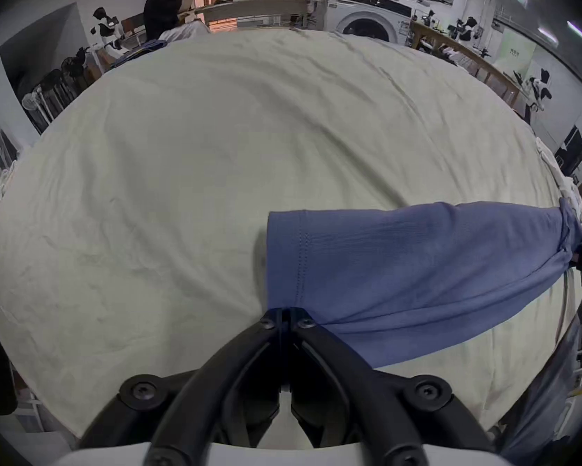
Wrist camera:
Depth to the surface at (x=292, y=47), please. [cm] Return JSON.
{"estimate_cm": 31.3}
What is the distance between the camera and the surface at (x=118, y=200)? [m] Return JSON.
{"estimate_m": 0.130}
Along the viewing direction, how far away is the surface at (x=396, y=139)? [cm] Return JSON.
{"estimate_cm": 18.5}
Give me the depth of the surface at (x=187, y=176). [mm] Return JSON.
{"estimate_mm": 147}
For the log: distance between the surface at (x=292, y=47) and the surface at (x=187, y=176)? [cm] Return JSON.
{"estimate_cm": 40.9}
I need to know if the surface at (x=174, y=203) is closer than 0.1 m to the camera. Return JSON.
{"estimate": false}
